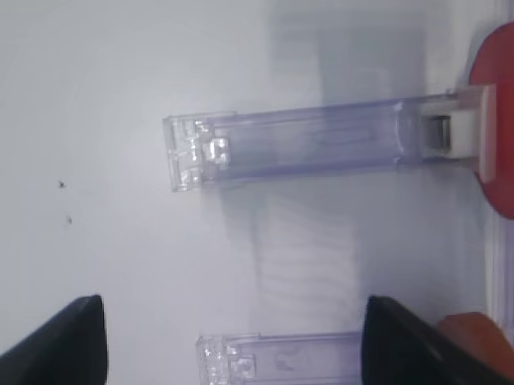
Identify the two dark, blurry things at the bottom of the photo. They look like the fingers of the gripper that carries the camera.
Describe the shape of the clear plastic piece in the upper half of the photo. It is a long, narrow rectangular bar.
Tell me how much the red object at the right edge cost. Can't tell from the photo.
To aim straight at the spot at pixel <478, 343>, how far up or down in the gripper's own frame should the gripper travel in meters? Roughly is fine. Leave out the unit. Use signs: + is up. -0.06
